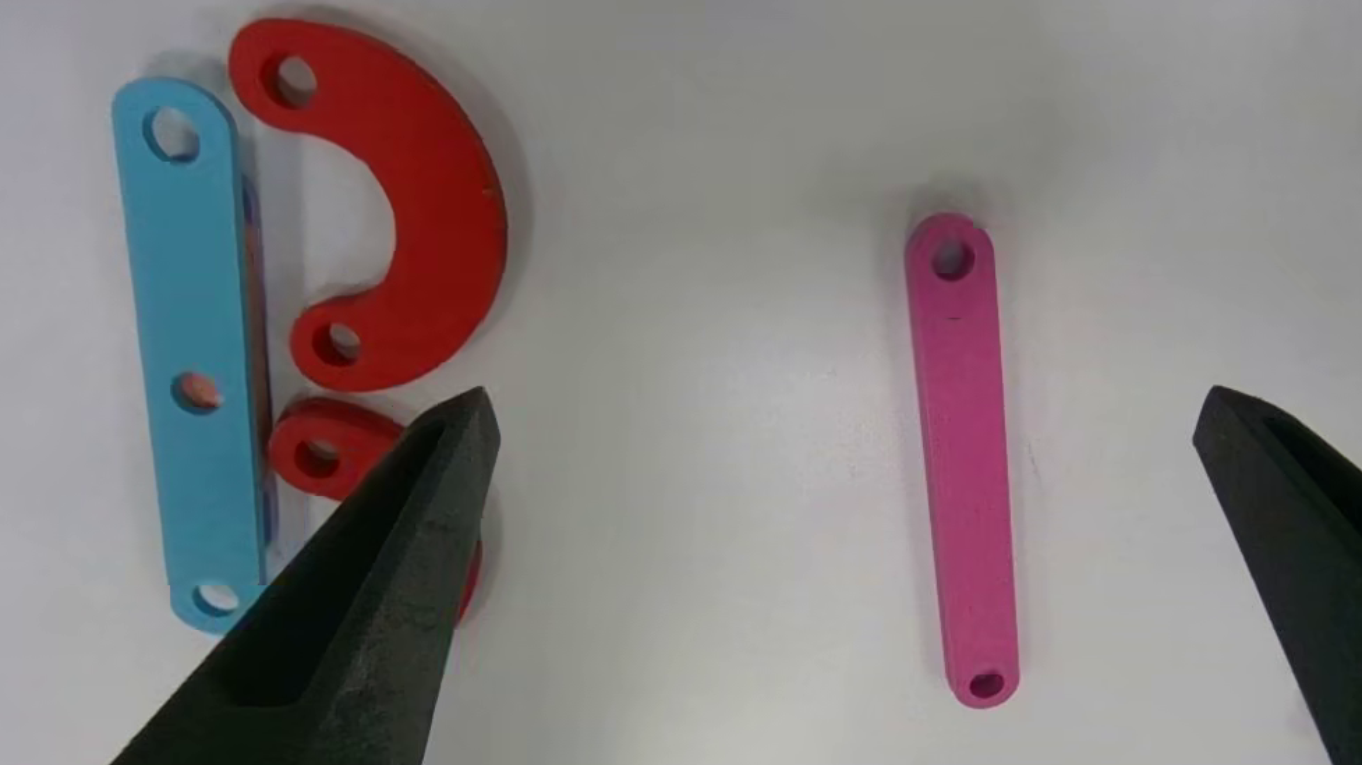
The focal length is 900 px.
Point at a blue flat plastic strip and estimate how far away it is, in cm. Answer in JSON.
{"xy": [193, 351], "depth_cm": 18.0}
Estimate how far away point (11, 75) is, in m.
0.169
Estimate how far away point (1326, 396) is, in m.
0.215
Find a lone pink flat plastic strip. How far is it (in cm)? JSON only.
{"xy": [965, 463], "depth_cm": 20.9}
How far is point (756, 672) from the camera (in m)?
0.236
